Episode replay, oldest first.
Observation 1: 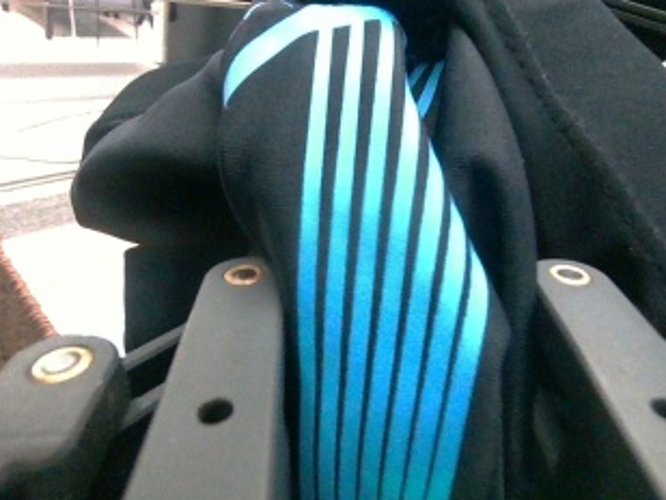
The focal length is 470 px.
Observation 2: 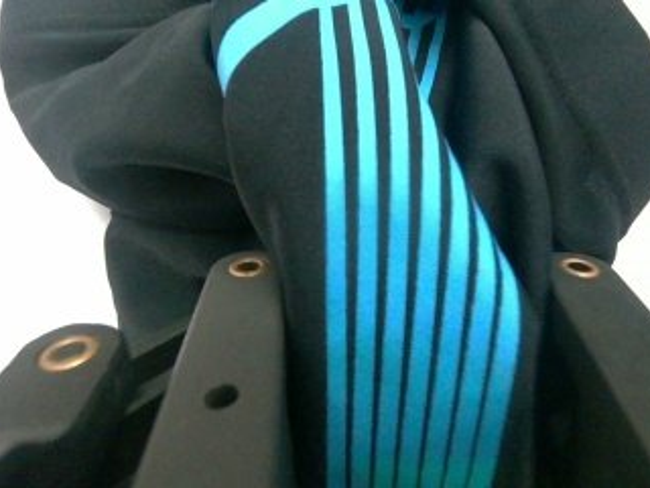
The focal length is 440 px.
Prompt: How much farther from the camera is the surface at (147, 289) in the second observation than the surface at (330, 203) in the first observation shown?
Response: 5.9 cm

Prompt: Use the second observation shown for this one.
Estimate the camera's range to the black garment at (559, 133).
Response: Around 8.0 cm

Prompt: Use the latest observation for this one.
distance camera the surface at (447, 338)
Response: Around 6.6 cm

